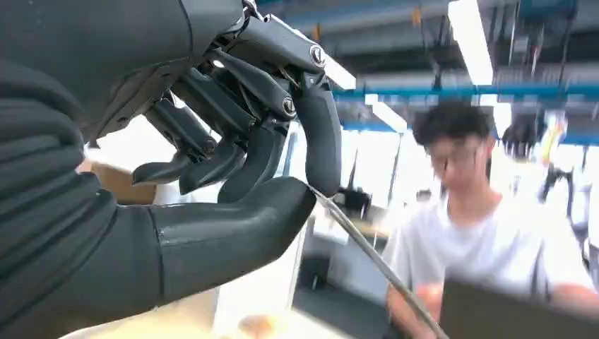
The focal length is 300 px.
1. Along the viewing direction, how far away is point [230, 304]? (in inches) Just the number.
22.5
